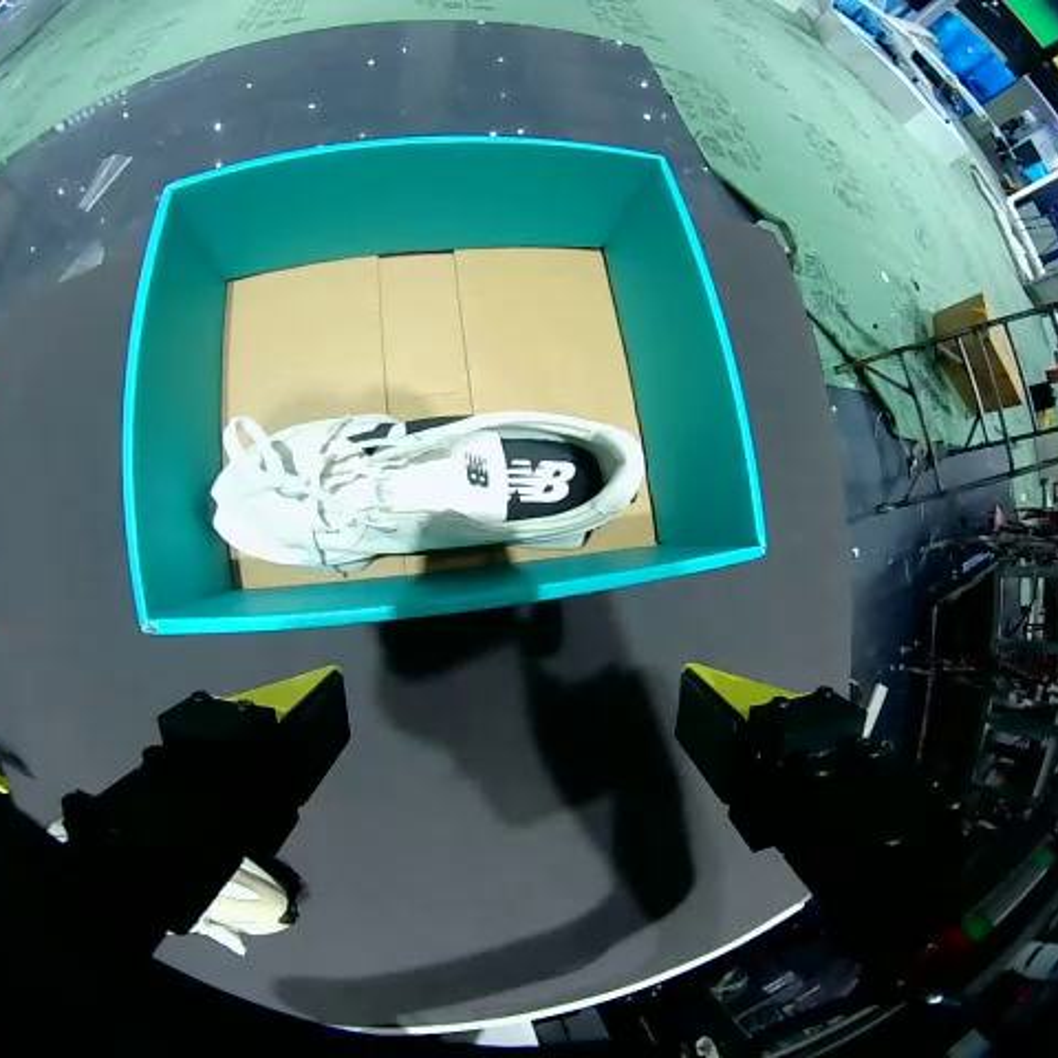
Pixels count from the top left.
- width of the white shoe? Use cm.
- 7.4cm.
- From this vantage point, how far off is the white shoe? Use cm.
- 26.2cm.
